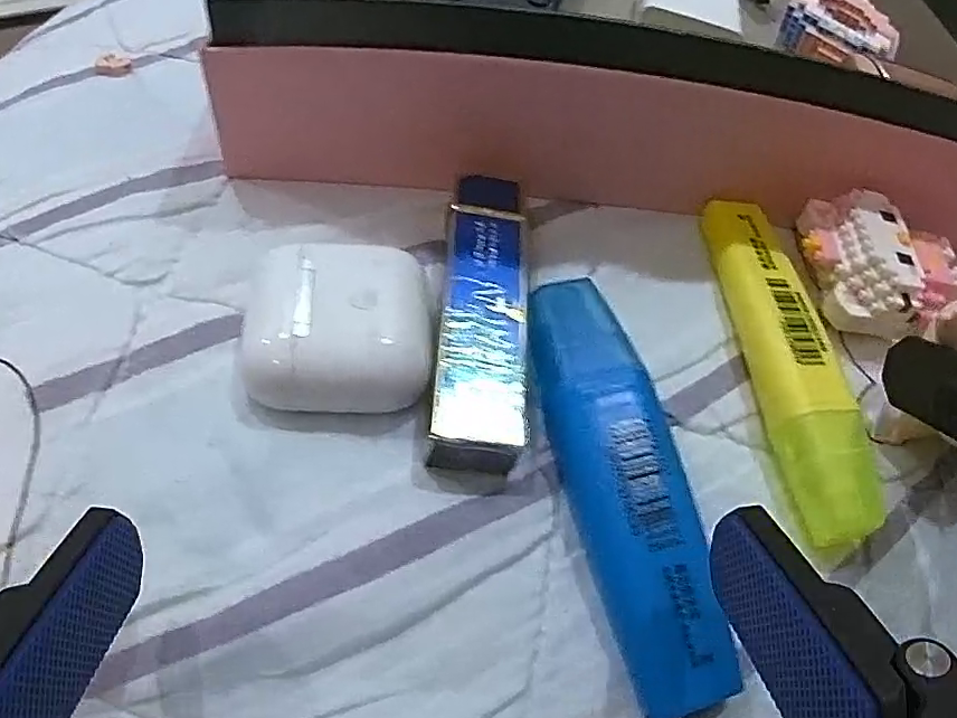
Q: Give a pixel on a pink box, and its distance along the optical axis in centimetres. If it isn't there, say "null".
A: (605, 137), 17 cm
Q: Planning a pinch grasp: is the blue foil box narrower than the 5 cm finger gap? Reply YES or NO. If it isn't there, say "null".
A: YES
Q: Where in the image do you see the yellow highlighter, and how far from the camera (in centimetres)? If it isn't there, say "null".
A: (789, 361), 15 cm
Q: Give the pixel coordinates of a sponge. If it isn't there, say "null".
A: null
